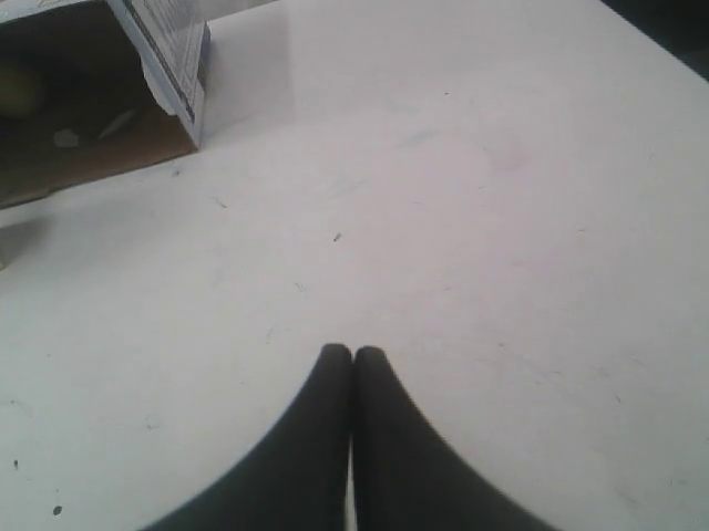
The photo places the point at x=196, y=405 at a depth of twenty-eight centimetres.
Measured from the camera, the point at x=617, y=258 is twenty-nine centimetres away.
From the lens, the point at x=451, y=434 is about twenty-four centimetres away.
The estimated depth of the point at x=141, y=486 from the camera is twenty-six centimetres.
Seen from the camera, the point at x=22, y=228 lies at a depth of forty-four centimetres.
The camera's distance to the point at x=126, y=306 comes out to thirty-five centimetres.
